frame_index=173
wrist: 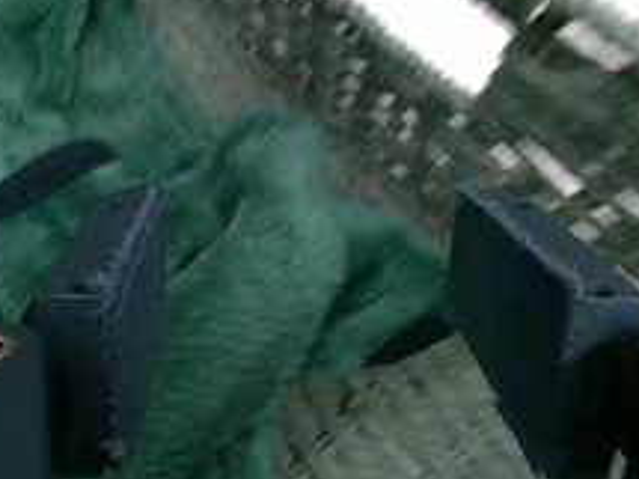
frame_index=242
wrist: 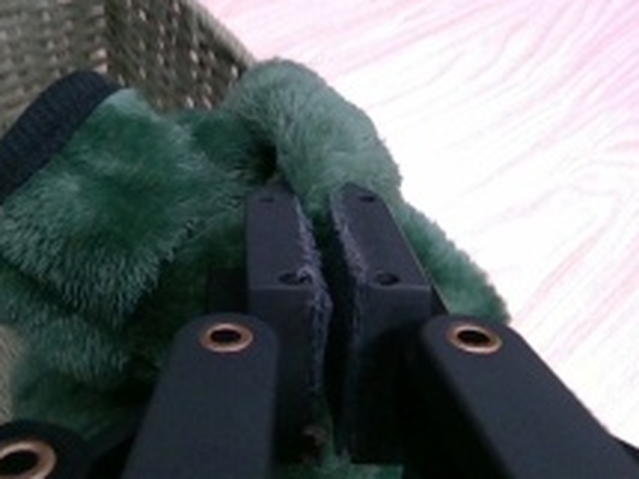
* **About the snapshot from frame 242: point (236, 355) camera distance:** 6.9 cm.
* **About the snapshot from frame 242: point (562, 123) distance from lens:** 45.4 cm.
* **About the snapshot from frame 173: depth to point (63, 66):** 20.5 cm.
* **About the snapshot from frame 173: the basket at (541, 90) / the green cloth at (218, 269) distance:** 8.4 cm.
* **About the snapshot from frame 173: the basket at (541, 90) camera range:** 13.8 cm.
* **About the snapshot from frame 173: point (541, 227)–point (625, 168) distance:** 5.8 cm.
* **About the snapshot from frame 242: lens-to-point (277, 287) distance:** 8.0 cm.
